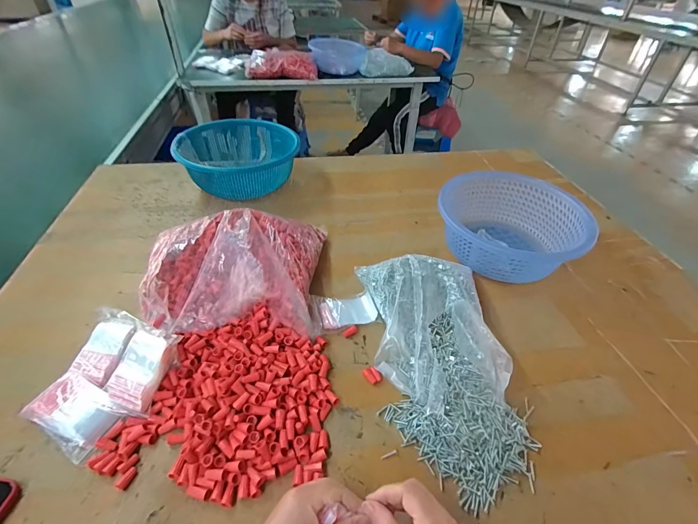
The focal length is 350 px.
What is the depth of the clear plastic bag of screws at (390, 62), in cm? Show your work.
Edge pixels: (366, 52), (413, 71)
Physical span ~ 24.0 cm
Apparent span = sqrt((413 - 366)**2 + (71 - 52)**2) = 51 px
Distance = focal length * physical span / apparent span = 350 * 24.0 / 51 = 164.7 cm
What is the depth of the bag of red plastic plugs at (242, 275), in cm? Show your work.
Edge pixels: (145, 272), (314, 272)
Physical span ~ 27.9 cm
Apparent span = 314 - 145 = 169 px
Distance = focal length * physical span / apparent span = 350 * 27.9 / 169 = 57.8 cm
